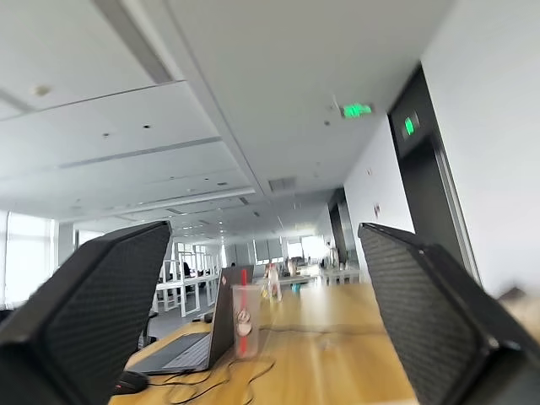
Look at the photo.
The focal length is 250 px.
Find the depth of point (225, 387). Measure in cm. approx. 49.8 cm
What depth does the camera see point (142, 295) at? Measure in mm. approx. 77 mm
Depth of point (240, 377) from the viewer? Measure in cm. approx. 53.0 cm
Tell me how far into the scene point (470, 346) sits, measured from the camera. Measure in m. approx. 0.047 m
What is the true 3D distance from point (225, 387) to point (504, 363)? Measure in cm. approx. 56.5 cm
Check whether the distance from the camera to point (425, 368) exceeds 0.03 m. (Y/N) Y
